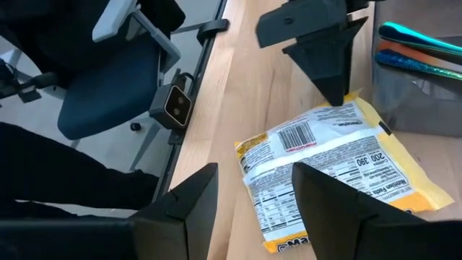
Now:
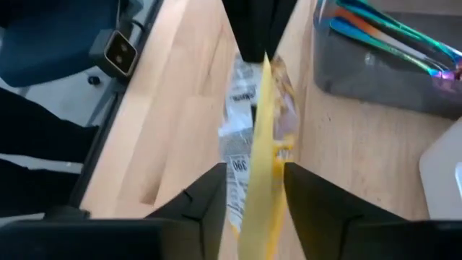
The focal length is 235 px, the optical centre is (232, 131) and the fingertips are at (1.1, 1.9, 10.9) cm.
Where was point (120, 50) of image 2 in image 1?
[177, 103]
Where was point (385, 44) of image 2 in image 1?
[452, 72]
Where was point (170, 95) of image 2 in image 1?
[229, 142]
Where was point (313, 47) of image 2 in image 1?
[371, 83]
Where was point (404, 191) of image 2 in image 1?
out of view
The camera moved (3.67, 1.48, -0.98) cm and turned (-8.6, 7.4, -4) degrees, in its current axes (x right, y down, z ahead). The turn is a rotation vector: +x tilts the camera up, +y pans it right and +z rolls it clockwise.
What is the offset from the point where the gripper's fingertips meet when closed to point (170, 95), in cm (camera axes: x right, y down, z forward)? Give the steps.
In image 1: (229, 142)
Lens distortion: small
Without the rotation = (229, 142) rotated by (8.6, -7.4, 4) degrees = (199, 105)
Disparity in x = 199 - 170 = 29 px
Pixels from centre = 199 - 232 = -33 px
Depth = (focal length · move right - pixels from centre · move ahead) / disparity = (235 · 3.67 - (-33) · (-0.98)) / 29 = (862.45 - 32.34) / 29 = 830.11 / 29 = 28.6 cm
Right of the camera = (x - centre x) · depth / focal length = (170 - 232) · 28.6 / 235 = -7.5 cm
Down from the camera = (y - centre y) · depth / focal length = (95 - 131) · 28.6 / 235 = -4.4 cm
Offset = (right, down, depth) - fingertips = (-7.5, -4.4, 28.6) - (1.1, 1.9, 10.9) = (-8.6, -6.3, 17.7) cm
If I closed now, would that point be between the fingertips? no
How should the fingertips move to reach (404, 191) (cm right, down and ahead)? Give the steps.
In image 1: out of view, so can't triangulate
Estimated depth ≈ 19.6 cm
Right of the camera ≈ 14.6 cm
Down from the camera ≈ 5.1 cm
Offset = (right, down, depth) - fingertips = (14.6, 5.1, 19.6) - (1.1, 1.9, 10.9) = (13.5, 3.2, 8.7) cm
If I closed now, would that point be between the fingertips? no
